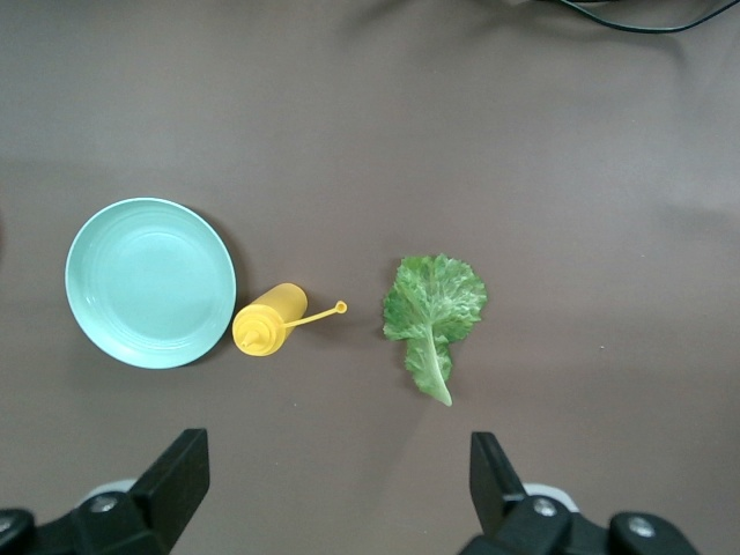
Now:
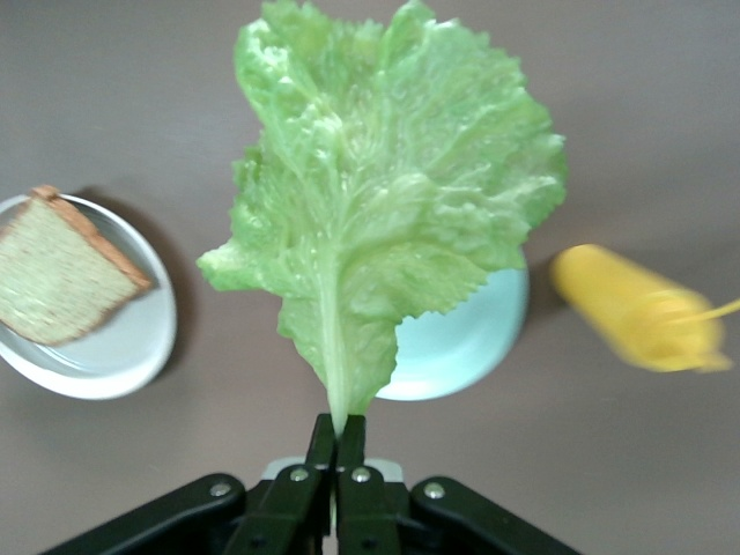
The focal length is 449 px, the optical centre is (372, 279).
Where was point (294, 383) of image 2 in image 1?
[62, 338]
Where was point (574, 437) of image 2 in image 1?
[264, 431]
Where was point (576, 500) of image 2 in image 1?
[259, 484]
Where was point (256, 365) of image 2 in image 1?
[34, 316]
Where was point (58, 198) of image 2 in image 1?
out of view
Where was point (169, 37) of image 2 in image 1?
[33, 62]
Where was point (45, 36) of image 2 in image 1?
out of view
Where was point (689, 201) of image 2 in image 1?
[363, 274]
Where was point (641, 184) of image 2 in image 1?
[333, 254]
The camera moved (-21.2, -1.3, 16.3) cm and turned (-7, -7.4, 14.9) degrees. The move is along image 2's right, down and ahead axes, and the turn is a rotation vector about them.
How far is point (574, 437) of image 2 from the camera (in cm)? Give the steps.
Match in image 1: (264, 431)
Lens distortion: small
Corrected for the turn = (264, 431) rotated by (7, 7.4, -14.9) degrees = (359, 384)
Shift in x = 359 − 574 = -215 px
Pixels from centre = 359 − 372 = -13 px
Depth = (focal length × move right − pixels from centre × move ahead) ÷ shift = (449 × (-21.2) − (-13) × 16.3) ÷ (-215) = (-9518.8 − (-211.9)) ÷ (-215) = -9306.9 ÷ (-215) = 43.3 cm
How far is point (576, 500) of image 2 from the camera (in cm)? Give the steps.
Match in image 1: (259, 484)
Lens distortion: small
Corrected for the turn = (259, 484) rotated by (7, 7.4, -14.9) degrees = (368, 432)
Shift in x = 368 − 576 = -208 px
Pixels from centre = 368 − 372 = -4 px
Depth = (focal length × move right − pixels from centre × move ahead) ÷ shift = (449 × (-21.2) − (-4) × 16.3) ÷ (-208) = (-9518.8 − (-65.2)) ÷ (-208) = -9453.6 ÷ (-208) = 45.5 cm
